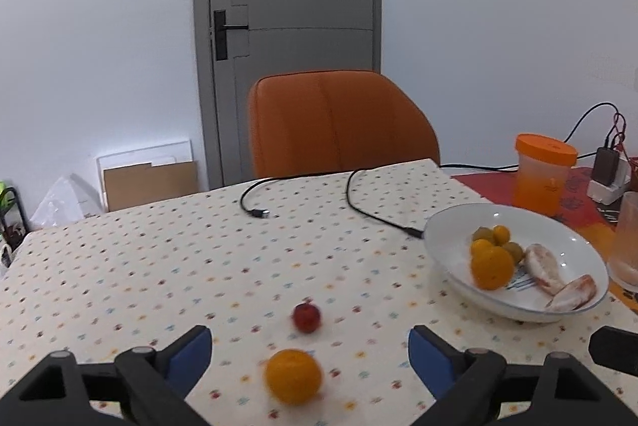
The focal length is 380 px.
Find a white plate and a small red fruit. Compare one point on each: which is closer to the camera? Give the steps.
White plate: pixel (447, 228), depth ≈ 39.8 cm
Small red fruit: pixel (306, 317), depth ≈ 30.1 cm
Compare the depths: 30.1 < 39.8
Answer: small red fruit
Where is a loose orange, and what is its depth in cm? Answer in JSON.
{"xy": [293, 377], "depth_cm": 23.3}
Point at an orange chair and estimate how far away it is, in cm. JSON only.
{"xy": [341, 122], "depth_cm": 78.0}
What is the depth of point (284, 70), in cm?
161.8
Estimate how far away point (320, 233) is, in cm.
44.9
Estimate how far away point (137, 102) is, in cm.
148.4
